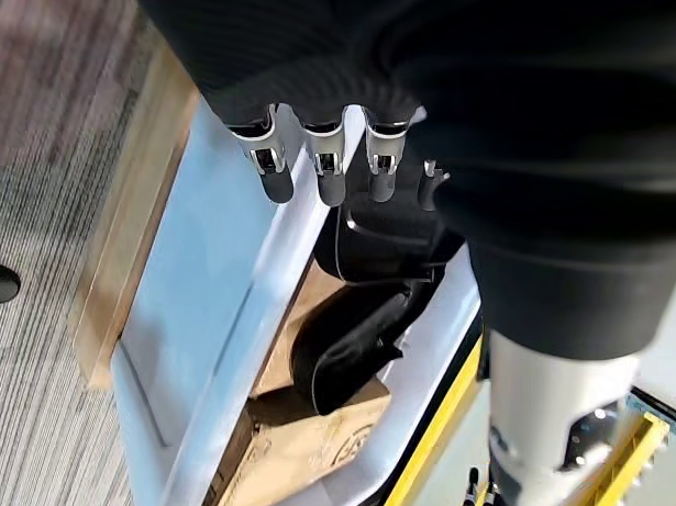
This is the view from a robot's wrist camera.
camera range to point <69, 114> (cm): 53.1
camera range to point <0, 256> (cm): 54.1
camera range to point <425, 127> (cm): 6.5
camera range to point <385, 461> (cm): 51.8
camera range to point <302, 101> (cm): 9.0
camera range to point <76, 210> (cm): 57.9
